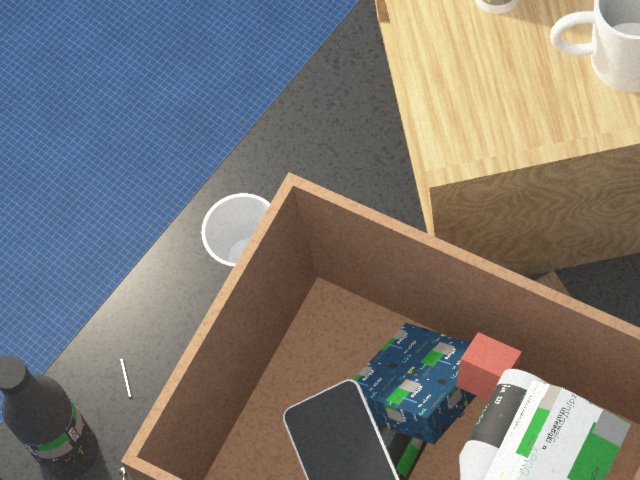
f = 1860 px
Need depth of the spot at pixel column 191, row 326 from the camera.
About 6.1 ft.
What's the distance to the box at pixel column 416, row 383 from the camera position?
About 5.5 ft.
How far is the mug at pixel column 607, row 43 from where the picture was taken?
About 5.2 ft.
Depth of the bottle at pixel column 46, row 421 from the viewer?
About 5.5 ft.
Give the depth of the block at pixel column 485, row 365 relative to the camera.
About 5.4 ft.
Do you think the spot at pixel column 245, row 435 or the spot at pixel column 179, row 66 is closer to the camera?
The spot at pixel column 245, row 435.
